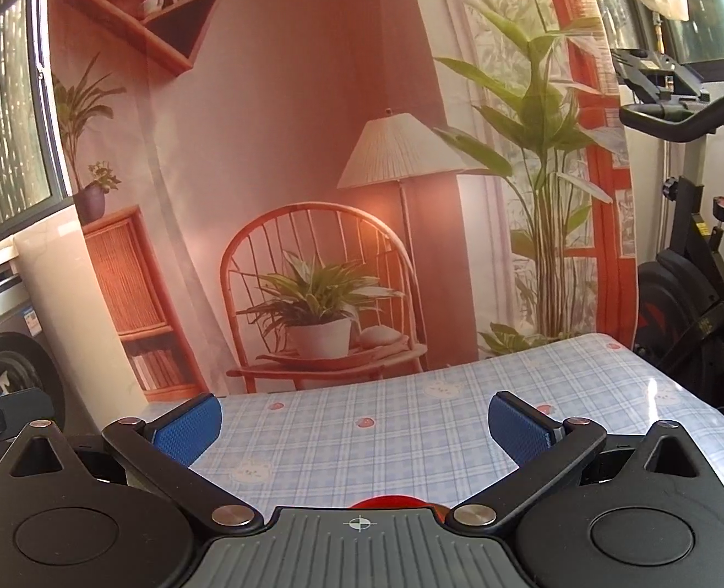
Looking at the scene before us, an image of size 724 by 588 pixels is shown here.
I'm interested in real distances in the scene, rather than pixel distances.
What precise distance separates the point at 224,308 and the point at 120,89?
1.851 ft

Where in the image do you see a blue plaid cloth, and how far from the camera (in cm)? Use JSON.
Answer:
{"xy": [429, 426], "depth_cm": 58.8}

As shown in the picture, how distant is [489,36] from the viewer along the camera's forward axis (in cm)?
65.3

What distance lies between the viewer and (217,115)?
736 millimetres

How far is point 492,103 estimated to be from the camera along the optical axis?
0.704 metres

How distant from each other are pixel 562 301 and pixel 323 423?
578 mm

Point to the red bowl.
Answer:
(388, 501)

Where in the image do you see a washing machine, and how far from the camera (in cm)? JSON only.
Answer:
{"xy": [5, 371], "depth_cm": 110.9}

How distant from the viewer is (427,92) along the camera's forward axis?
70.4 centimetres

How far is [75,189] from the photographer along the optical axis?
2.635 feet

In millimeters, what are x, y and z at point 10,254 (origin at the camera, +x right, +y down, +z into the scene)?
(-1382, -159, 1183)

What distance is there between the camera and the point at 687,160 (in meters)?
0.641

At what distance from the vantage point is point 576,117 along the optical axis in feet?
2.289

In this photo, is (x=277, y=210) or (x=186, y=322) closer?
(x=277, y=210)

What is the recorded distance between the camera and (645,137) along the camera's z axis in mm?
968

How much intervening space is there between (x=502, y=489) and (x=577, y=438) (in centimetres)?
2.7

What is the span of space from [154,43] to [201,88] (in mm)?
170

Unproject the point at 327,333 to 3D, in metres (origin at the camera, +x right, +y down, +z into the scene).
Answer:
(-0.074, 0.086, 0.895)

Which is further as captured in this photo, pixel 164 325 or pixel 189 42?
pixel 164 325
